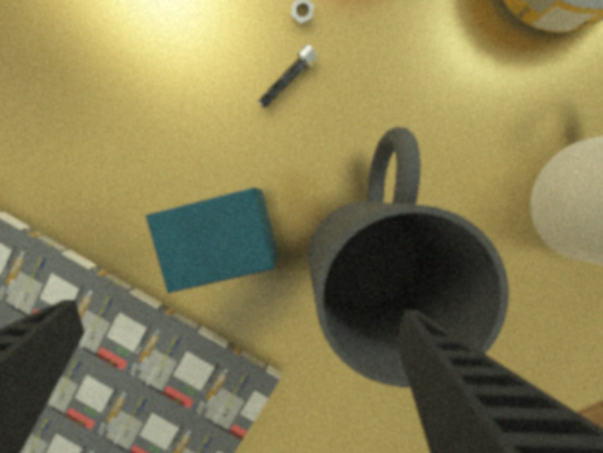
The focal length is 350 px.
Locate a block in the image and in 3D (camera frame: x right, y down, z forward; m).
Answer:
(213, 239), at (-0.049, 0.007, 0.188)

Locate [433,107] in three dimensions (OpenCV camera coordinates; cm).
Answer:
(8.2, -7.5, 23.5)

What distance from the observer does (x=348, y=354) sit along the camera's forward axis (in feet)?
0.481

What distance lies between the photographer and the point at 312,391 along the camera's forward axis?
0.249 metres

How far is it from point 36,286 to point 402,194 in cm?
24.8

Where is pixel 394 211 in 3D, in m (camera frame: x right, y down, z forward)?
(0.035, -0.005, 0.139)

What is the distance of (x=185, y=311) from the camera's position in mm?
243

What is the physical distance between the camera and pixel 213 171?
236 mm

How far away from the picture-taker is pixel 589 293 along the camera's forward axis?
0.809 ft

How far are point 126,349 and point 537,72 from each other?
1.061ft

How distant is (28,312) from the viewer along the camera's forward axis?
0.761 feet

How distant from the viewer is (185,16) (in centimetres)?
22.7

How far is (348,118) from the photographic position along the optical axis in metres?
0.234

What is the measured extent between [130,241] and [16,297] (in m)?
0.092

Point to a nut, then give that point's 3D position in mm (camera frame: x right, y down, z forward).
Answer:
[298,6], at (-3, -135, 225)

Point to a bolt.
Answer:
(290, 75)

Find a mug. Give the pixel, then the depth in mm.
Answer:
(402, 269), 239 mm

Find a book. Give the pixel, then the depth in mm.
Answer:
[123, 383], 237 mm
